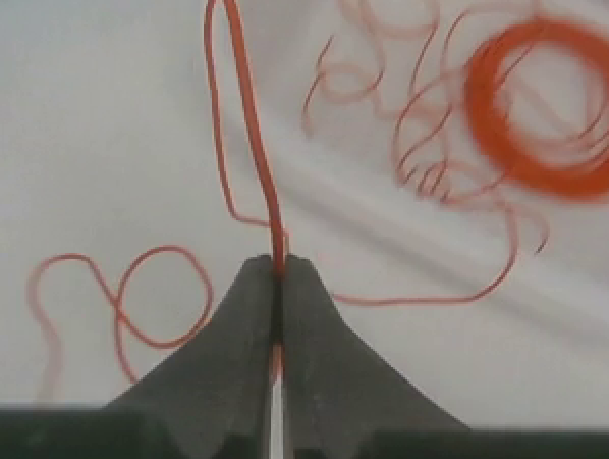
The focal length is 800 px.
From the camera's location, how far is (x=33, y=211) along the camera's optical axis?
49.9cm

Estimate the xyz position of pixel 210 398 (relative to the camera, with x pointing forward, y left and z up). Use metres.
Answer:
(0.085, 0.010, -0.018)

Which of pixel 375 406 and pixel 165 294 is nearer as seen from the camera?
pixel 375 406

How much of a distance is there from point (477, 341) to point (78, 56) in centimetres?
32.2

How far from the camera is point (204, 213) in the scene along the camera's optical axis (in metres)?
0.51

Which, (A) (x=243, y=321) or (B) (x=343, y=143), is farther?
(B) (x=343, y=143)

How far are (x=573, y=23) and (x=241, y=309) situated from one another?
507mm

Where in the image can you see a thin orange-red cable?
(245, 86)

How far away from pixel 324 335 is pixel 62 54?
47.6 cm

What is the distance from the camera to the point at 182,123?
1.714 feet

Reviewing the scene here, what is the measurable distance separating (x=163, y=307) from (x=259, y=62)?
0.545 ft

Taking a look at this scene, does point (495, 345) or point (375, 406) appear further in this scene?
point (495, 345)

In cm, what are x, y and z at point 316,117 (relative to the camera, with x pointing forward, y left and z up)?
(52.7, -0.8, 7.5)

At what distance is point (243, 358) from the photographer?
98mm

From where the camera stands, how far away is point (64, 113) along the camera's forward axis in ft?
1.70

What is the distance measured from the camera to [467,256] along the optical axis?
361mm

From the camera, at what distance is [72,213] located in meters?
0.50

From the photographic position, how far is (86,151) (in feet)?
1.68

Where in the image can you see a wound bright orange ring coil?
(563, 107)
